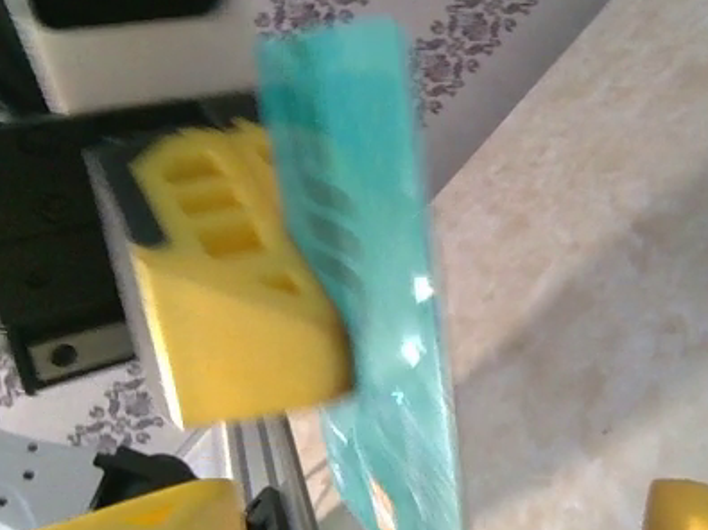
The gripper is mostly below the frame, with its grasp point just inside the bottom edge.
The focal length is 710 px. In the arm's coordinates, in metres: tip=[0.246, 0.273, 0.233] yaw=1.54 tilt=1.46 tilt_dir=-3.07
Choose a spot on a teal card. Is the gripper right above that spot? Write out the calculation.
Teal card: at (377, 330)
Spot straight below the gripper: (446, 515)
Offset right in the image ~ 0.004 m
Offset up in the image ~ 0.017 m
Image right, in the arm's axes = (cos(yaw), sin(yaw)) = (cos(1.54), sin(1.54)) = (0.031, 1.000)
Image up, in the arm's axes = (-sin(yaw), cos(yaw)) = (-1.000, 0.031)
Move = offset right * image right + offset up * image up = 0.004 * (0.031, 1.000) + 0.017 * (-1.000, 0.031) = (-0.017, 0.005) m
Target = tip + move = (0.246, 0.273) + (-0.017, 0.005) = (0.229, 0.278) m
Distance to move = sqrt((-0.017)**2 + 0.005**2) = 0.018 m
Lined up (within 0.02 m)? 0.018 < 0.02, so yes
